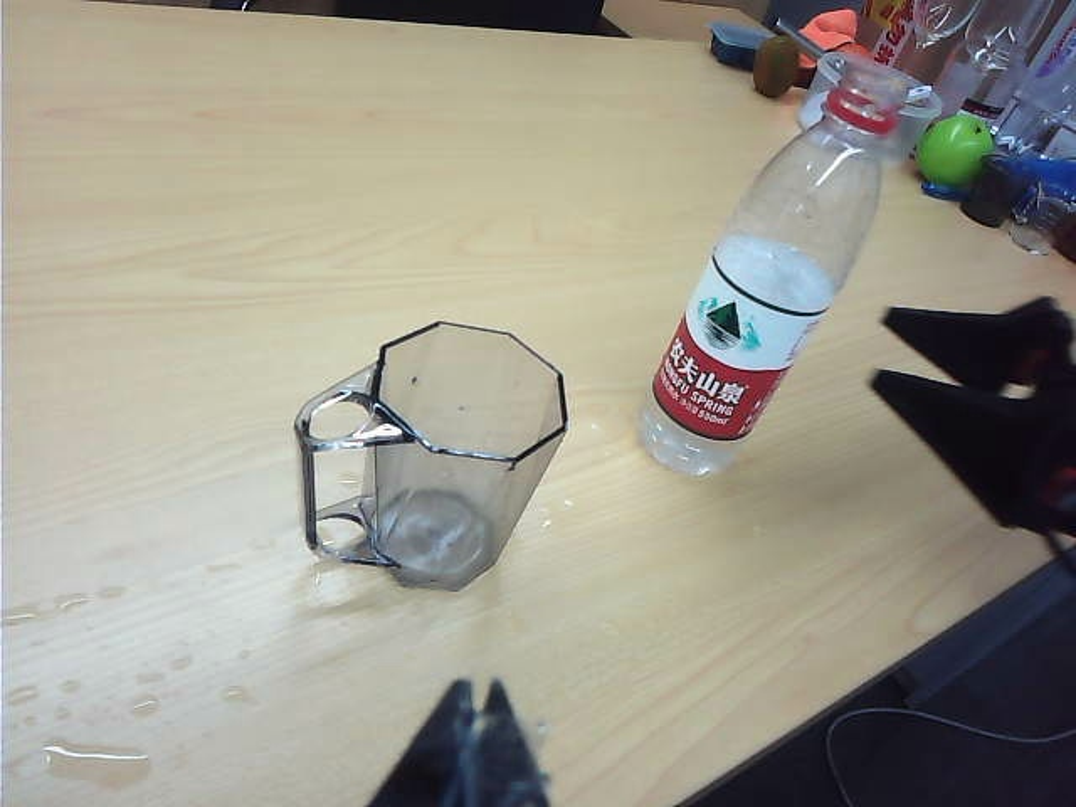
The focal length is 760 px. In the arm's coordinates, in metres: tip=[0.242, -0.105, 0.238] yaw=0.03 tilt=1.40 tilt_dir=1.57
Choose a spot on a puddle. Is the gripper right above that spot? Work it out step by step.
Puddle: pixel (93, 762)
Where the gripper would land: below the image
Gap right in the image ≈ -0.115 m
Gap up in the image ≈ 0.079 m
Image right, in the arm's axes = (cos(yaw), sin(yaw)) = (cos(0.03), sin(0.03)) = (1.000, 0.030)
Image up, in the arm's axes = (-sin(yaw), cos(yaw)) = (-0.030, 1.000)
Move = gap right × image right + gap up × image up = -0.115 × (1.000, 0.030) + 0.079 × (-0.030, 1.000) = (-0.117, 0.076) m
New position = tip + move = (0.242, -0.105) + (-0.117, 0.076) = (0.125, -0.029) m
Distance to move = √((-0.117)² + 0.076²) = 0.140 m
Lined up (within 0.02 m)? 0.140 ≥ 0.02, so no
